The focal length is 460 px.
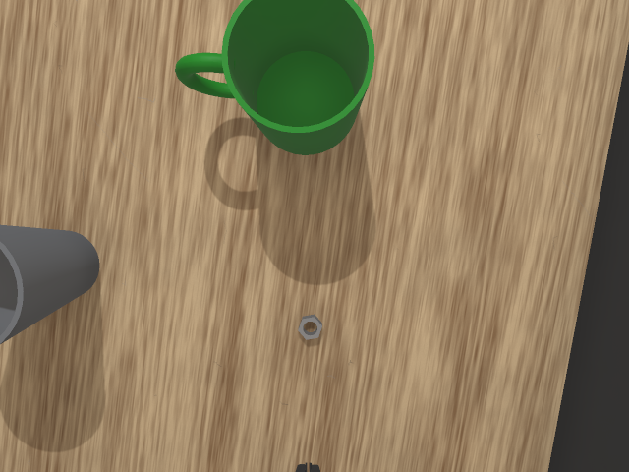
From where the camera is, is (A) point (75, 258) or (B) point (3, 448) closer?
(A) point (75, 258)

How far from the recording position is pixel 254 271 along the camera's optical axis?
0.346 metres

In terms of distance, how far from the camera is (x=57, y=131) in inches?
13.44

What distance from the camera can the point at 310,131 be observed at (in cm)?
23.3

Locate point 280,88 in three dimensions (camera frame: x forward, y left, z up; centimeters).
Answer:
(33.2, 2.5, 10.7)

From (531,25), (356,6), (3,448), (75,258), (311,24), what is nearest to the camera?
(356,6)

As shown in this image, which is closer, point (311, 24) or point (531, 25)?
point (311, 24)

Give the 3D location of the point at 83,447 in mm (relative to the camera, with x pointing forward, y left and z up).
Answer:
(358, 180, -165)

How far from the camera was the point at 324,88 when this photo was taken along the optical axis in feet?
1.089

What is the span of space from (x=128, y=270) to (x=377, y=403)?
0.215 metres

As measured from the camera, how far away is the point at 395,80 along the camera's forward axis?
1.097ft

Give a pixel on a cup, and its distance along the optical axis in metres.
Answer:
(41, 273), 0.262 metres

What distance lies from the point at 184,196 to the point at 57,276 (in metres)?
0.102

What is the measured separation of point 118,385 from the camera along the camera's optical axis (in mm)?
354

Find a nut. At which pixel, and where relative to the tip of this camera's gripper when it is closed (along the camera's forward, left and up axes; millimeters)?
(310, 334), offset (183, 1, 8)

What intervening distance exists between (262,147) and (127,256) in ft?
0.431

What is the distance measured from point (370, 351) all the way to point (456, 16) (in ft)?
0.832

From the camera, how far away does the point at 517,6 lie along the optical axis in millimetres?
329

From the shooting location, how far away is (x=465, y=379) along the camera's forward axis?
34.9 centimetres

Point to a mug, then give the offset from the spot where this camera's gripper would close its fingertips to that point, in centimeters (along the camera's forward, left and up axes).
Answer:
[292, 69], offset (17.3, 1.4, 20.2)
